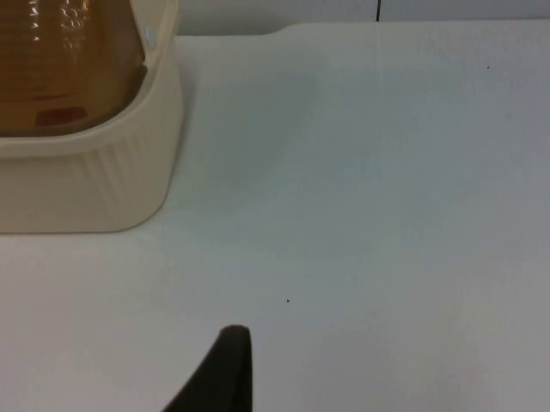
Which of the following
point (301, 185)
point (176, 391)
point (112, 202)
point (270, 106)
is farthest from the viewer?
point (270, 106)

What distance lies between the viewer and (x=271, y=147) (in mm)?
571

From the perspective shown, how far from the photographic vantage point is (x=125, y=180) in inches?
17.88

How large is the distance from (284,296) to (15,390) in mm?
222

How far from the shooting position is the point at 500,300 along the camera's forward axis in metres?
0.433

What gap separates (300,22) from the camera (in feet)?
2.404

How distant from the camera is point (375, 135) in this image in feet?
1.879

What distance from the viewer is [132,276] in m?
0.470

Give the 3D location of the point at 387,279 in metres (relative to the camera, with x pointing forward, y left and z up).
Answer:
(0.452, -0.098, -0.051)

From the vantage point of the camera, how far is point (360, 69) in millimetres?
653

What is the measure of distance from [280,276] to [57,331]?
0.630 ft

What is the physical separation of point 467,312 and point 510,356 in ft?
0.148

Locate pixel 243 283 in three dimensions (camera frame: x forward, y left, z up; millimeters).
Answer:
(459, 27, -55)

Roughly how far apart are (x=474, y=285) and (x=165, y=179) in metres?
0.302

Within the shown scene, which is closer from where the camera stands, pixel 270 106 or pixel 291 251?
pixel 291 251

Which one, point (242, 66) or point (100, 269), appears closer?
point (100, 269)

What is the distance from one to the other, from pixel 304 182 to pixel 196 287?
6.21 inches

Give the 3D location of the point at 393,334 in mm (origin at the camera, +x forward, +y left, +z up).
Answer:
(419, -95, -91)

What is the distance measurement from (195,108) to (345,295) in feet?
1.004

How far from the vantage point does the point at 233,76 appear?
0.659 metres

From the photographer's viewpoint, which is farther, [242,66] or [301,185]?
[242,66]

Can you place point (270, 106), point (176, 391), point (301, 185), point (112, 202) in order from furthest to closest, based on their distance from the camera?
point (270, 106)
point (301, 185)
point (112, 202)
point (176, 391)

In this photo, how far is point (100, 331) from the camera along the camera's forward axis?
1.432 feet
